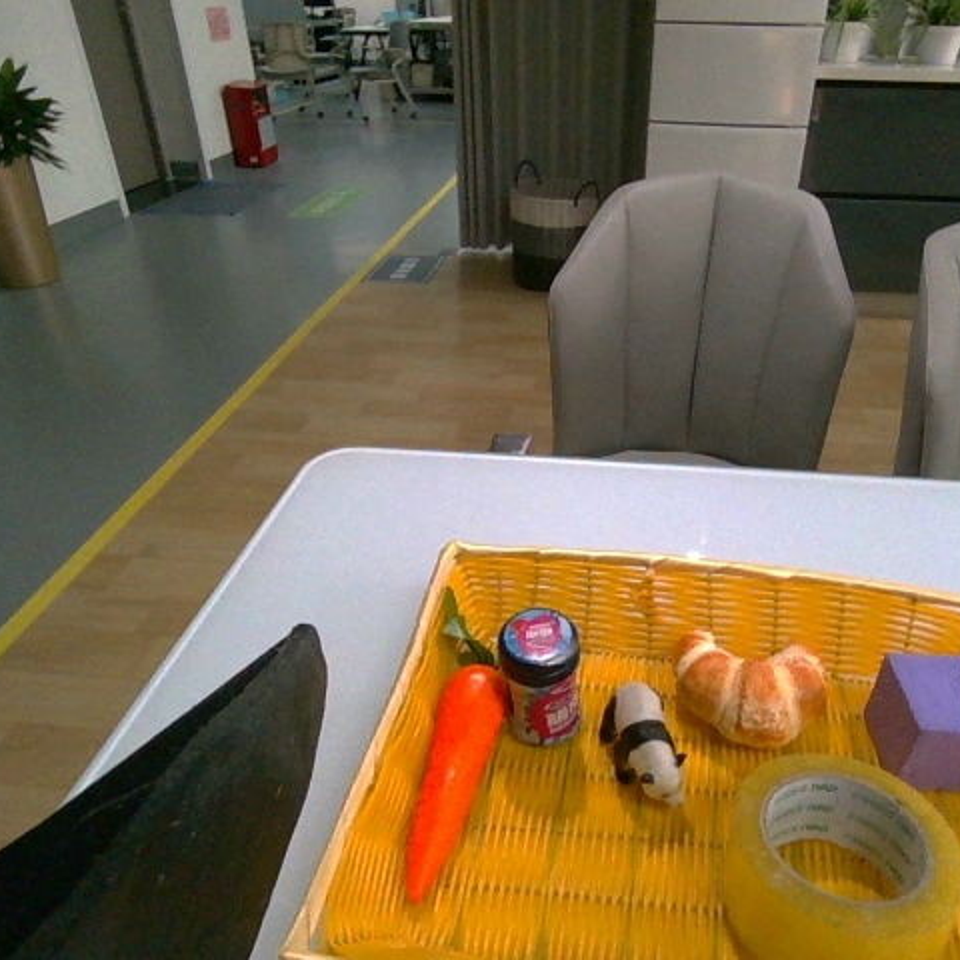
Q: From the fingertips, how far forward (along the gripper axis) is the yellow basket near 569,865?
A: 195 mm ahead.
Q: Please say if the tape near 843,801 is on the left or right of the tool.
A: The answer is right.
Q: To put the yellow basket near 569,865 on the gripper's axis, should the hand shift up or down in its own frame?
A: The gripper should go down.
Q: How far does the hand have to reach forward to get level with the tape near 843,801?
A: Roughly 209 mm.
